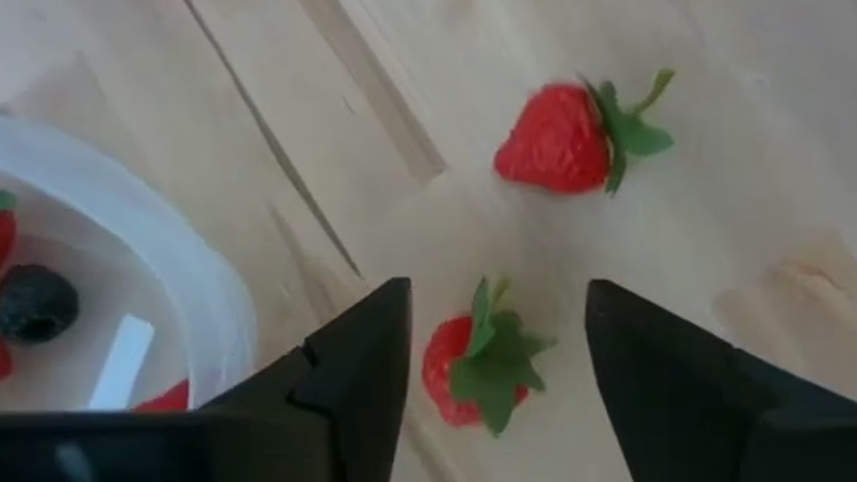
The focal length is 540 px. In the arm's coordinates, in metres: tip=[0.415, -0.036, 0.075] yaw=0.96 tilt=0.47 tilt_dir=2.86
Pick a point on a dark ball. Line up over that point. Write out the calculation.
Dark ball: at (35, 302)
Spot straight below the gripper: (517, 285)
Error right in the picture ≈ -0.148 m
Error up in the picture ≈ -0.005 m
Picture right, in the arm's axes = (cos(yaw), sin(yaw)) = (cos(0.96), sin(0.96)) = (0.574, 0.819)
Picture up, in the arm's axes = (-sin(yaw), cos(yaw)) = (-0.819, 0.574)
Move = error right × picture right + error up × picture up = -0.148 × (0.574, 0.819) + (-0.005) × (-0.819, 0.574) = (-0.081, -0.124) m
New position = tip + move = (0.415, -0.036) + (-0.081, -0.124) = (0.334, -0.160) m
Length of the move = √((-0.081)² + (-0.124)²) = 0.148 m
Already lined up (within 0.02 m)? 0.148 ≥ 0.02, so no
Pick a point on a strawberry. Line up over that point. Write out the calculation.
Strawberry: at (481, 374)
Spot straight below the gripper: (517, 285)
Error right in the picture ≈ -0.008 m
Error up in the picture ≈ -0.022 m
Picture right, in the arm's axes = (cos(yaw), sin(yaw)) = (cos(0.96), sin(0.96)) = (0.574, 0.819)
Picture up, in the arm's axes = (-sin(yaw), cos(yaw)) = (-0.819, 0.574)
Move = error right × picture right + error up × picture up = -0.008 × (0.574, 0.819) + (-0.022) × (-0.819, 0.574) = (0.013, -0.019) m
New position = tip + move = (0.415, -0.036) + (0.013, -0.019) = (0.428, -0.055) m
Length of the move = √(0.013² + (-0.019)²) = 0.023 m
Already lined up (within 0.02 m)? 0.023 ≥ 0.02, so no
